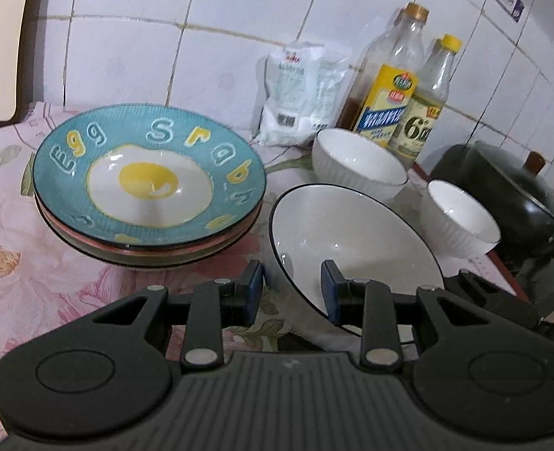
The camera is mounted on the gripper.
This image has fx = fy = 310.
nearest to cam (the egg-print plates at pixel 150,180|the point at 350,186): egg-print plates at pixel 150,180
depth of the black-rimmed bowl at pixel 352,246 (cm): 21.8
point-to-point distance the point at 512,319–the egg-print plates at pixel 150,180 (cm): 28.9
lens-to-point at 208,388 distance (cm): 5.4
larger camera distance the point at 321,254 or the point at 497,58: point at 497,58
the point at 512,319 observed depth (cm): 14.4
farther one between the point at 527,127 and the point at 309,256: point at 527,127
estimated 3D distance, the black-rimmed bowl at pixel 352,246 to the point at 527,127 (cm): 78.7
